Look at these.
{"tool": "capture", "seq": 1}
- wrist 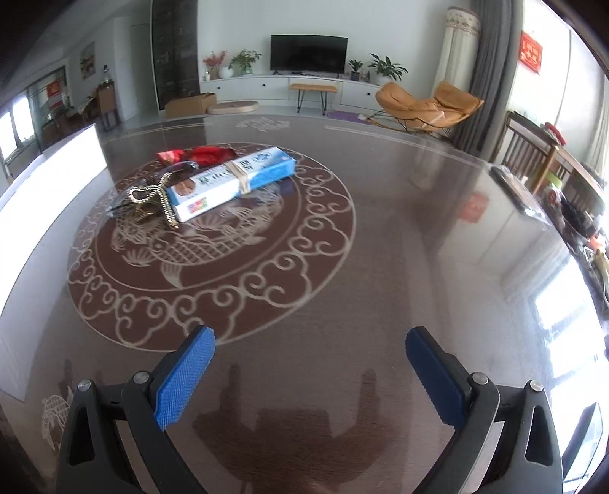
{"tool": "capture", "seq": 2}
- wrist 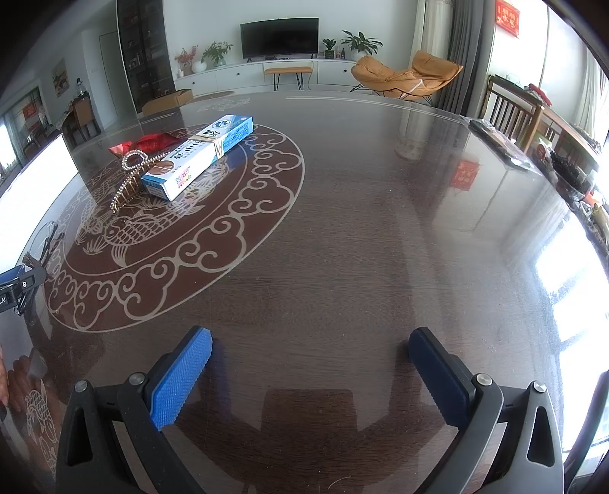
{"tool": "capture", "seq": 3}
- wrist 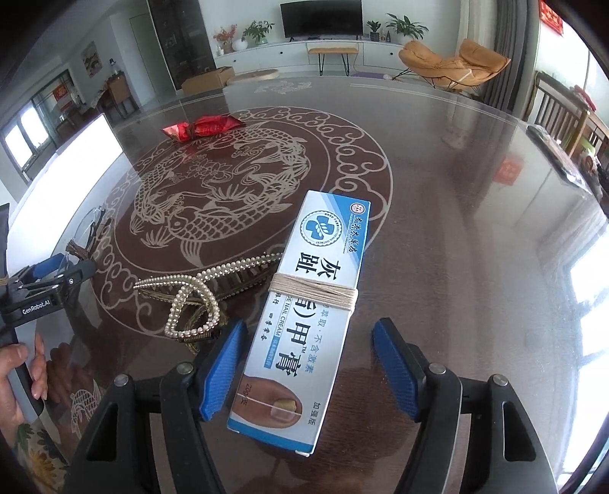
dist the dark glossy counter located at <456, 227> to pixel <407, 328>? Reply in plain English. I'd say 105 mm.
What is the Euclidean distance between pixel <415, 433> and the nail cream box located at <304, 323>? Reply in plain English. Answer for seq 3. It's about 101 mm.
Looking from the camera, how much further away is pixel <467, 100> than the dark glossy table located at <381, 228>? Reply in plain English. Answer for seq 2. Pixel <467, 100> is farther by 1303 mm.
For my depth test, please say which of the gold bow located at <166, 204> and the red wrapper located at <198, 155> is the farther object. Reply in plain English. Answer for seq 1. The more distant is the red wrapper.
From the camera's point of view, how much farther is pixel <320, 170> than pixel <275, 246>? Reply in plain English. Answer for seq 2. Just about 52 mm.
